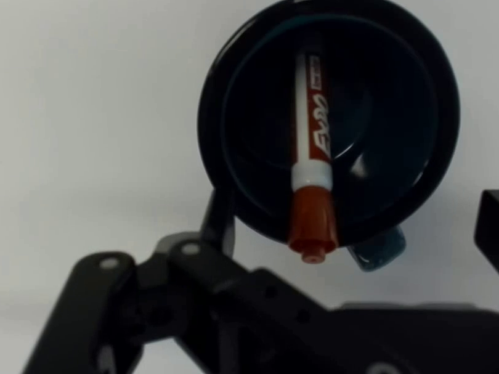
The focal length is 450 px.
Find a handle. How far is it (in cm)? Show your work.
Location: (379, 251)
Edge pixels: (355, 261), (405, 239)
Apparent span = √((405 - 355)² + (261 - 239)²) = 55 px
Physical span ≈ 2.5 cm
Distance from the camera = focal length · physical span / apparent span = 450 · 2.5 / 55 = 20.5 cm
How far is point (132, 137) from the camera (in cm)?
25.8
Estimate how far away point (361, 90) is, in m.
0.250
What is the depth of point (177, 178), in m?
0.266
